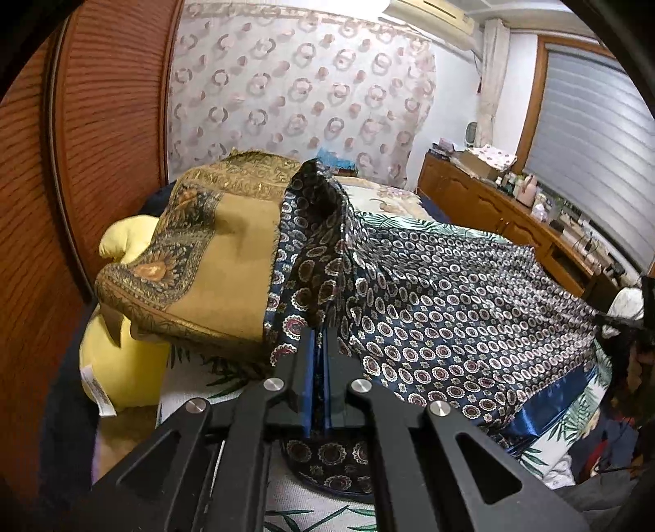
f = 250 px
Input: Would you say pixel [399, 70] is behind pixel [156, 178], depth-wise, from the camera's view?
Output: Yep
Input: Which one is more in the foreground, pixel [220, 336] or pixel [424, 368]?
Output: Pixel [220, 336]
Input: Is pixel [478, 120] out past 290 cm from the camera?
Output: Nope
